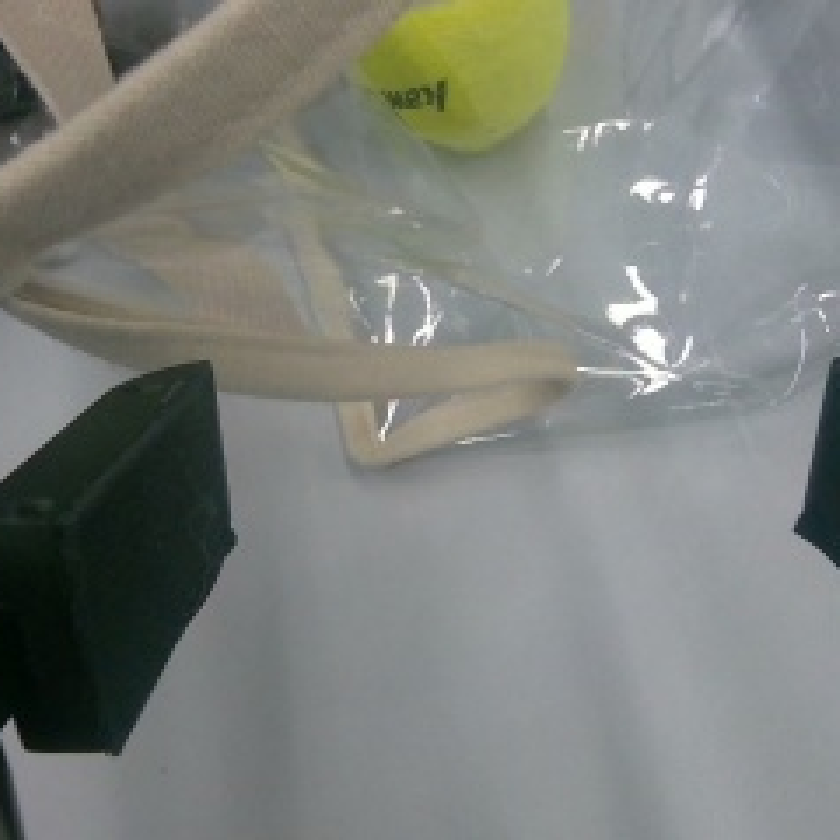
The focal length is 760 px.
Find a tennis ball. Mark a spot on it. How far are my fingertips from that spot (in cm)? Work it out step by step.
Where the fingertips would meet: at (524, 464), depth ≈ 11.2 cm
Tennis ball: at (463, 64), depth ≈ 22.0 cm
Ahead = object depth - fingertip depth = 22.0 - 11.2 = 10.8 cm
Right of the fingertips ≈ -0.9 cm
Down from the fingertips ≈ -10.9 cm
Total distance = sqrt(ahead^2 + right^2 + down^2) = sqrt(10.8^2 + (-0.9)^2 + (-10.9)^2) = 15.4 cm
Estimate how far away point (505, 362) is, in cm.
15.9
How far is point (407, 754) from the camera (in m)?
0.190
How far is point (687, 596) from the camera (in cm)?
19.6
